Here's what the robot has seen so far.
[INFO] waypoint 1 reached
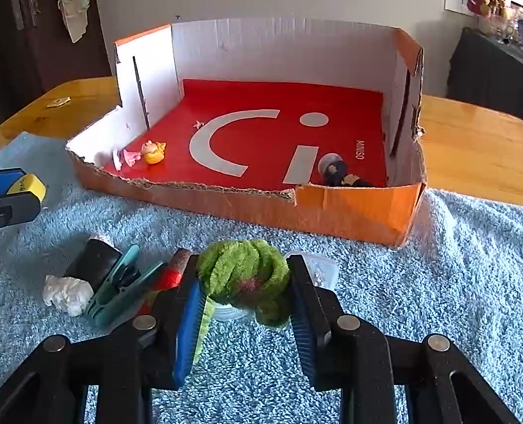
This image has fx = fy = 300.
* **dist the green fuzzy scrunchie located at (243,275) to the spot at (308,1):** 1172 millimeters
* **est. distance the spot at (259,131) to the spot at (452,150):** 200 millimeters
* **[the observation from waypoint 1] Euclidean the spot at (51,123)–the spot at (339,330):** 472 millimeters
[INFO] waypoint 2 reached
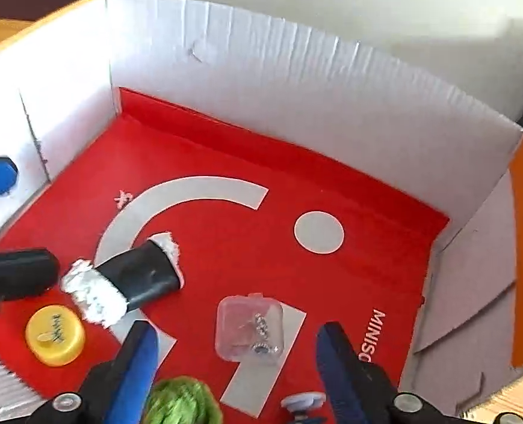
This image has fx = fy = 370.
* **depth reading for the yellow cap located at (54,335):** 156 millimeters
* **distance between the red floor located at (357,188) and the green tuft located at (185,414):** 171 millimeters
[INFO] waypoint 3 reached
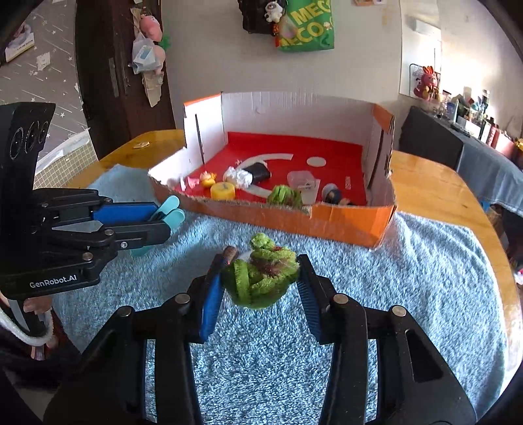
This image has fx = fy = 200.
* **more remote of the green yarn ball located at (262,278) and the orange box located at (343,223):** the orange box
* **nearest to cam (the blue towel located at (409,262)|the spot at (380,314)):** the spot at (380,314)
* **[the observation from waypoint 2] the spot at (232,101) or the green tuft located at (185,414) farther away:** the spot at (232,101)
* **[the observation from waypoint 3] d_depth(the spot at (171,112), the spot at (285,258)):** 1197 millimeters
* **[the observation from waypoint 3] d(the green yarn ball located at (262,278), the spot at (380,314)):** 62 millimeters
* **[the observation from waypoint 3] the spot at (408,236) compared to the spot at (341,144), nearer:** the spot at (408,236)
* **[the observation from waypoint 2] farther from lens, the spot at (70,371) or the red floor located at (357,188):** the red floor located at (357,188)
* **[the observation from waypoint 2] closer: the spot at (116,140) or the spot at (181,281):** the spot at (181,281)
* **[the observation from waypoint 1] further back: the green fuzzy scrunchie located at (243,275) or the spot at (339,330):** the green fuzzy scrunchie located at (243,275)
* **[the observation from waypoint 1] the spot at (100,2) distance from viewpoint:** 1051 millimeters
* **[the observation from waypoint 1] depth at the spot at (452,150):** 268 millimeters
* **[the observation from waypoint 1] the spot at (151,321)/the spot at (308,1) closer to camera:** the spot at (151,321)
